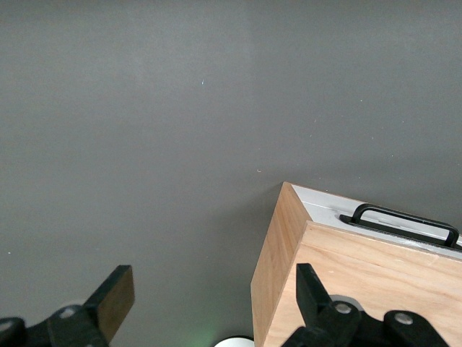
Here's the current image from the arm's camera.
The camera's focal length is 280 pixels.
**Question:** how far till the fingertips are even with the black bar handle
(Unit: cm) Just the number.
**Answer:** 26.8

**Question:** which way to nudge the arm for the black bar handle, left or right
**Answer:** right

